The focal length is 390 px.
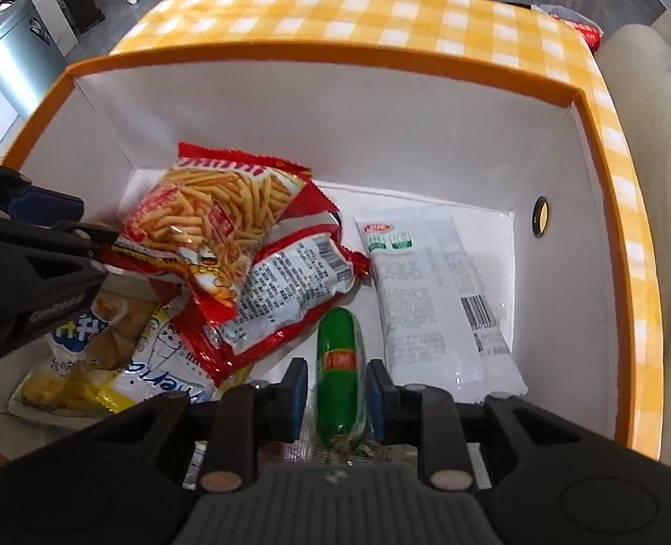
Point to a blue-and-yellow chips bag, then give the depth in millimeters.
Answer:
[102, 351], 172 millimeters

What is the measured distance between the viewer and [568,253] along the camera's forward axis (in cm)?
15.8

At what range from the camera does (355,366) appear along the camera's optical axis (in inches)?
5.86

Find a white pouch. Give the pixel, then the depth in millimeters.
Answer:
(426,300), 187 millimeters

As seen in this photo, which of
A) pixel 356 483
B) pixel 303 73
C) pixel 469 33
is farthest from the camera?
pixel 469 33

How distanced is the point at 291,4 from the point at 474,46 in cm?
21.3

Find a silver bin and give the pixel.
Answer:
(13, 48)

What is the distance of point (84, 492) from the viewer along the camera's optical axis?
0.046 m

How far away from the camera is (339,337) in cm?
15.6

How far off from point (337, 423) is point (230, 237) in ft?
0.294

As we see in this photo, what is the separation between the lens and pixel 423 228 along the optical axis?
0.228m

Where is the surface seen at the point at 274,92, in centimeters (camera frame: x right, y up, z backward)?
(-3.2, 9.5, -18.9)

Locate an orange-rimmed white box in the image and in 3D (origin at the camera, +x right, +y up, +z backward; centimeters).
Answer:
(322, 59), at (-0.6, 10.0, -16.6)

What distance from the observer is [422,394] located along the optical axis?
0.093m

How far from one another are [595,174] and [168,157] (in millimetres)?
265

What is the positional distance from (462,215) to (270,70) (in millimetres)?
150

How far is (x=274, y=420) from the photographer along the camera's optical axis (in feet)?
0.299

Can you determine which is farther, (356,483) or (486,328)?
(486,328)

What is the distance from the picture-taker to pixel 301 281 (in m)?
0.199

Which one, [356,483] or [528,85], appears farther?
[528,85]

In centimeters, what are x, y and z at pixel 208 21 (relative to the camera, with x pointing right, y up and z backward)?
(-14.9, 29.5, -37.5)

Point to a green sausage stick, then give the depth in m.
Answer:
(338, 368), 0.145 m
